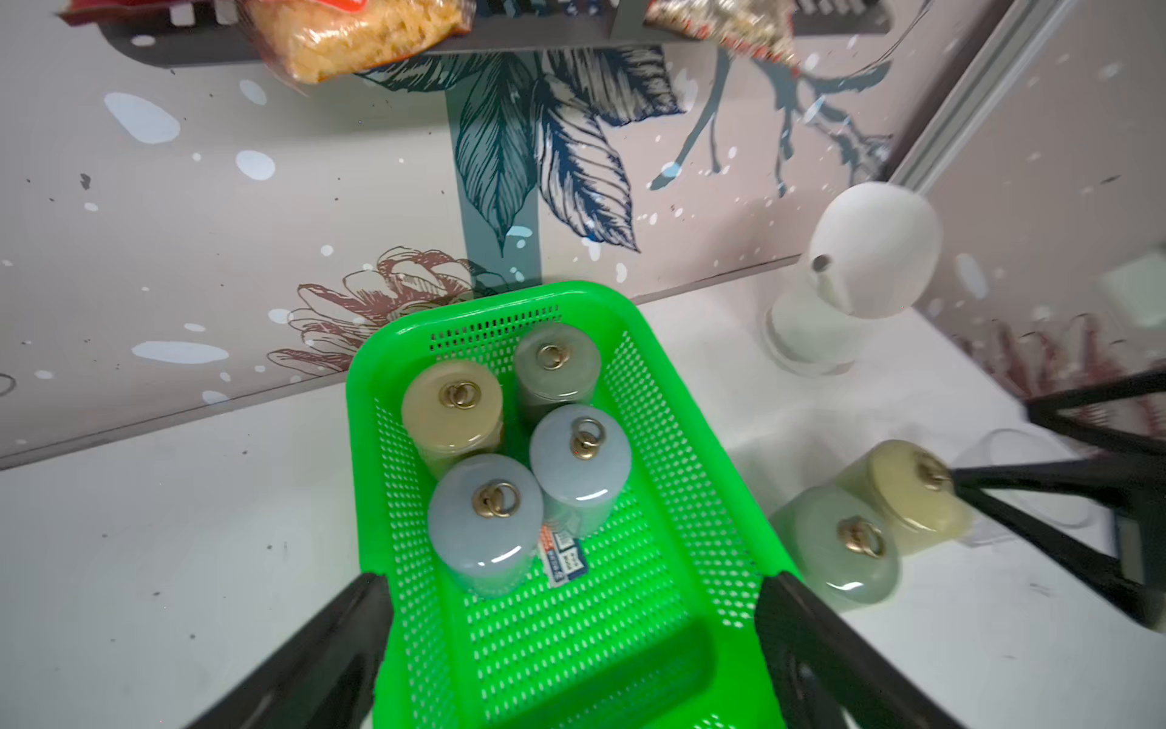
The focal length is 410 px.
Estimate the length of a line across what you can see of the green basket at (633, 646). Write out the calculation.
Actual size ≈ 27.2 cm
Opposite edges: (358, 529), (752, 498)
Apparent size = √((752 - 358)² + (529 - 498)²) = 395 px
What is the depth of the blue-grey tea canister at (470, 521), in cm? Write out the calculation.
Actual size ≈ 7.7 cm
Opposite edges: (428, 512), (538, 536)
Apparent size = √((538 - 428)² + (536 - 512)²) = 113 px
Depth = focal length × actual size / apparent size = 410 × 7.7 / 113 = 27.9 cm
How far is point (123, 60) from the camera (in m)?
0.25
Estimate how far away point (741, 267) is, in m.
0.65
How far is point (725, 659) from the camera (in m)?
0.31
